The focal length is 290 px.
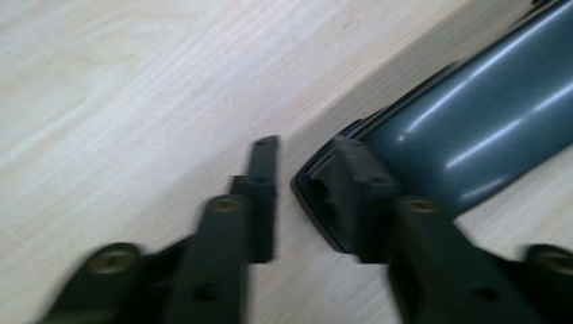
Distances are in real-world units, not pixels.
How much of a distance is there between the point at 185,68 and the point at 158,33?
0.082ft

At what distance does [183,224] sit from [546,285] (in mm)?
135

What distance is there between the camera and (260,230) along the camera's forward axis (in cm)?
8.2

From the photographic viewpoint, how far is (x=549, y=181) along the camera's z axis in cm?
15.8

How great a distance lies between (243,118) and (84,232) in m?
0.10

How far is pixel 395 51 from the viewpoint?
16.4 centimetres

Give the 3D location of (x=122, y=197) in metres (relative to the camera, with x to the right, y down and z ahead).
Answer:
(-0.081, 0.018, 0.145)

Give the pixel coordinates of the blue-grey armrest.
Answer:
(472,115)

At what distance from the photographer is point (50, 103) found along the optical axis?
0.488 ft

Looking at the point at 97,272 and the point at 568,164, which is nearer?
the point at 97,272

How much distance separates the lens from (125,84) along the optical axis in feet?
0.50

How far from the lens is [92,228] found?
14.2 centimetres

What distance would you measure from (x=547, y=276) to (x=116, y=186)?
16.2 cm

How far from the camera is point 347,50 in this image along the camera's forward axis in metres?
0.16

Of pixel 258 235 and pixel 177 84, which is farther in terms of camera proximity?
pixel 177 84

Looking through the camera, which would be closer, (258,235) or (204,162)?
(258,235)

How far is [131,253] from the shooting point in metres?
0.07

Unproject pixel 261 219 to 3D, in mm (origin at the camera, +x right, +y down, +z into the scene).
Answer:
(-7, 16, 82)
